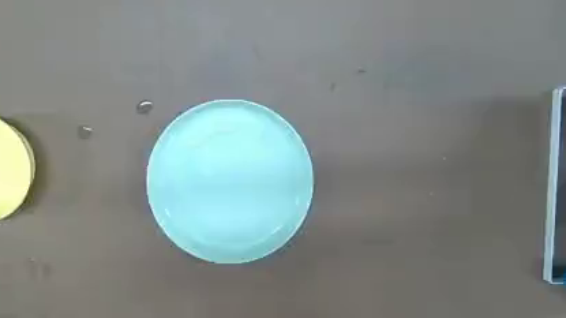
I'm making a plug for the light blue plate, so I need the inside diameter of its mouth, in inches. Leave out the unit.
6.8
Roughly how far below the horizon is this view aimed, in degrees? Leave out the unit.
81
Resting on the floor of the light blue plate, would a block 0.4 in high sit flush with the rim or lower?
yes
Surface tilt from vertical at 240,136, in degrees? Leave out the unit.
89
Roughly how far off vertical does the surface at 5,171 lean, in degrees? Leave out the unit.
88
